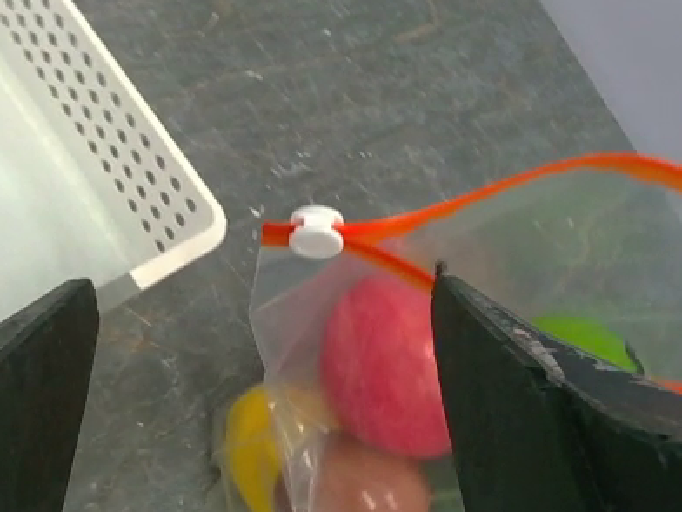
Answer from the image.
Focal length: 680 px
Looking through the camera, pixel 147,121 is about 0.350m away.
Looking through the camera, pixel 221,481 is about 0.373m away.
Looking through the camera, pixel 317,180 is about 0.512m away.
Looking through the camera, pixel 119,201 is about 0.396m away.
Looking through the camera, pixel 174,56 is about 0.492m away.
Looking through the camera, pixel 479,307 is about 0.125m away.
